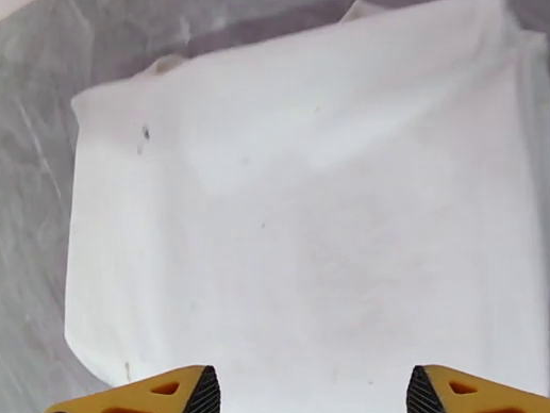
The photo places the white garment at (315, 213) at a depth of 21.1 centimeters.
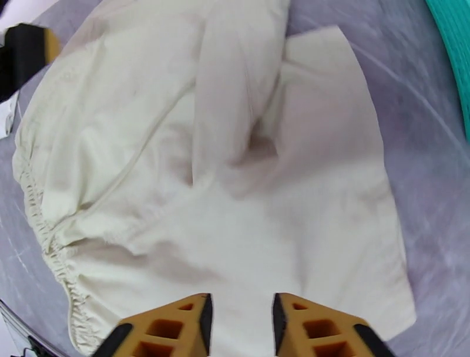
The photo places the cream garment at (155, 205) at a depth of 23.0 centimeters.
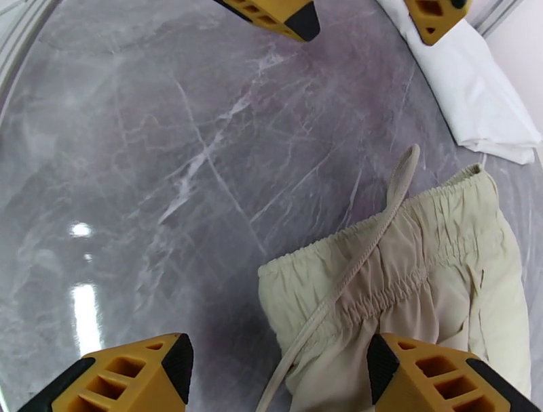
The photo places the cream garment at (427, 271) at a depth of 13.4 centimeters.
